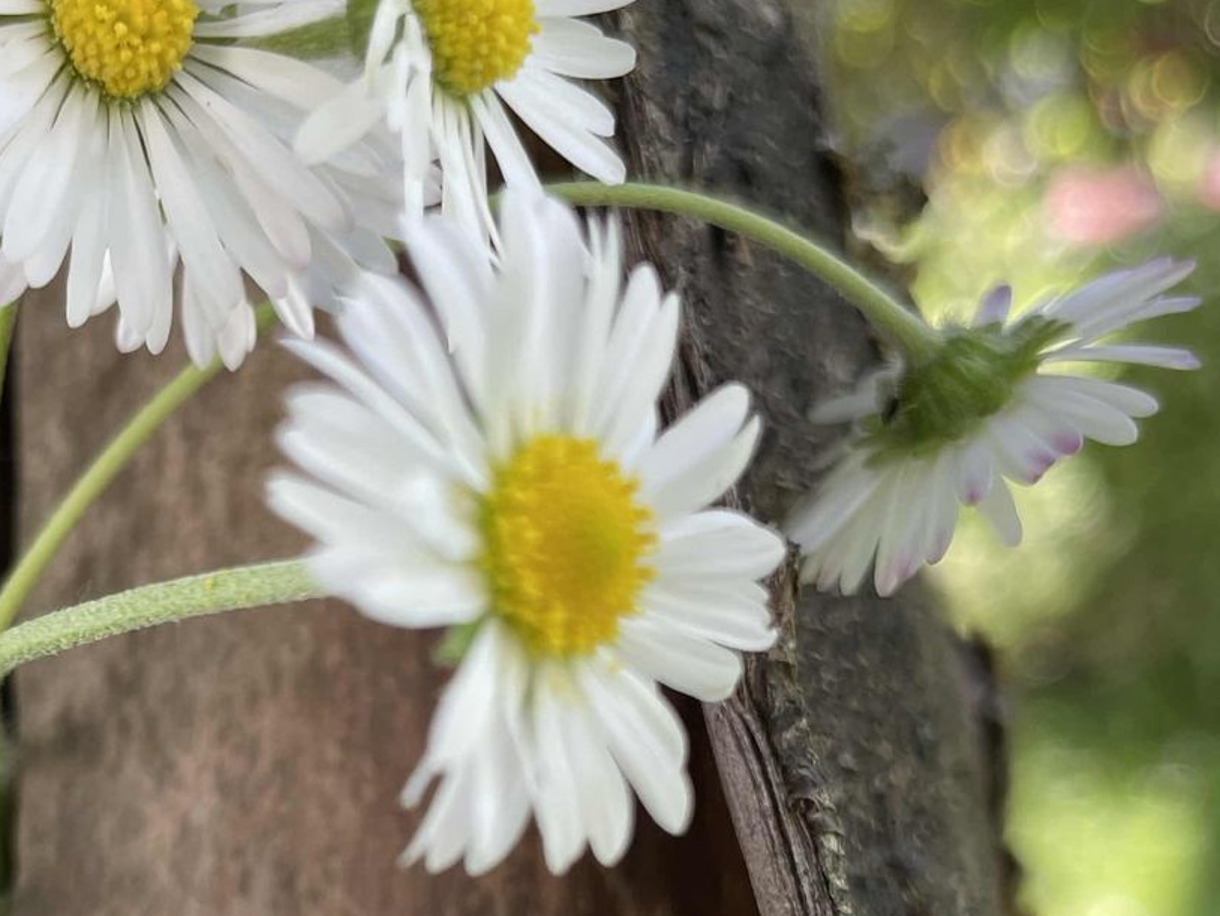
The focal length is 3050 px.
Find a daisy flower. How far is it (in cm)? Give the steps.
Location: (532, 523)
Opposite edges: (465, 227), (606, 859)
Apparent span = √((606 - 465)² + (859 - 227)²) = 648 px
True span ≈ 2.2 cm
Depth = focal length × true span / apparent span = 3050 × 2.2 / 648 = 10.4 cm
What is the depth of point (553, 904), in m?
0.152
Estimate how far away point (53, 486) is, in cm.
15.8
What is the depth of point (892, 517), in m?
0.138
